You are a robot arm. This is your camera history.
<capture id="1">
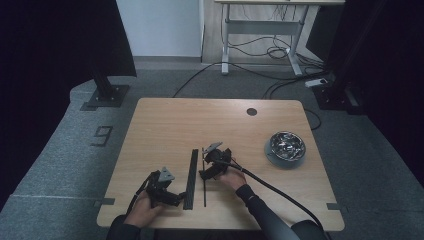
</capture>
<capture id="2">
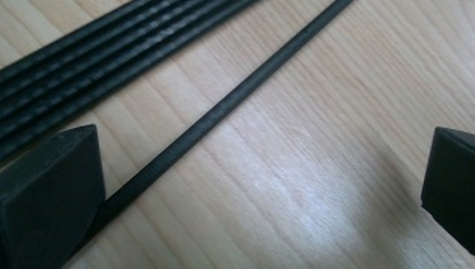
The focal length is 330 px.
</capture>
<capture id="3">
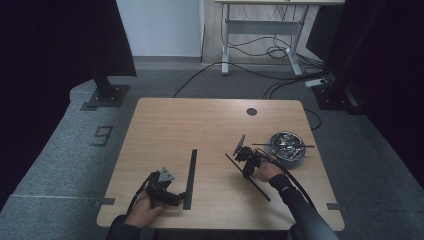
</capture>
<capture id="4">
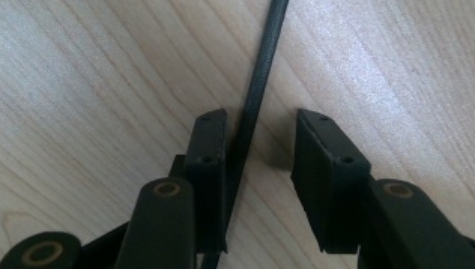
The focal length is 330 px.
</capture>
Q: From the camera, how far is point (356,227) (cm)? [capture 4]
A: Maybe 7.7 cm.
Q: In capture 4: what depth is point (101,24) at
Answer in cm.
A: Estimated at 9.7 cm.
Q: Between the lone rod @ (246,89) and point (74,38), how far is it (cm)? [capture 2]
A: They're about 5.8 cm apart.
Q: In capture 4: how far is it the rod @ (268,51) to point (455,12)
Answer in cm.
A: About 5.8 cm, straight-line.
